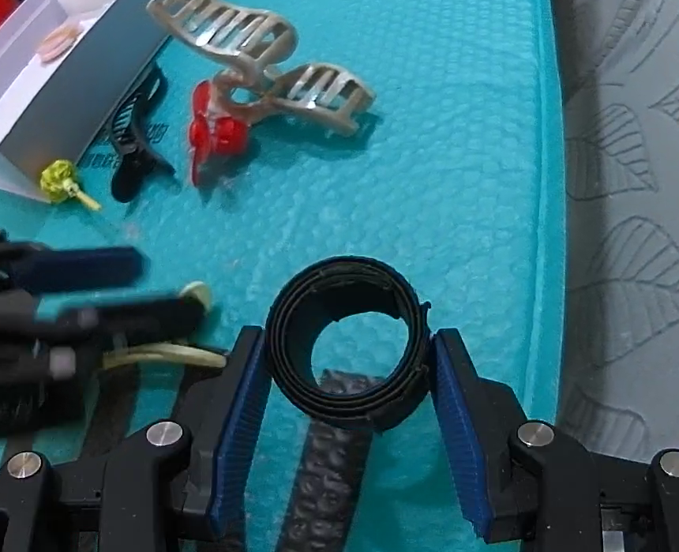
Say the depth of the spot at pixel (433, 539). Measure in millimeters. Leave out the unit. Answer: 139
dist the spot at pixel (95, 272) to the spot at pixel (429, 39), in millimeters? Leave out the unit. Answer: 202
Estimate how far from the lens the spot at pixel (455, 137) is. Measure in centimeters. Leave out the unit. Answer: 20.4
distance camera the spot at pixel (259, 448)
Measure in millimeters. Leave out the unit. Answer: 173
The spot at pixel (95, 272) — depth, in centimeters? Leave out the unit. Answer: 18.8
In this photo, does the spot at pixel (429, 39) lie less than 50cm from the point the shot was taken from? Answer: yes
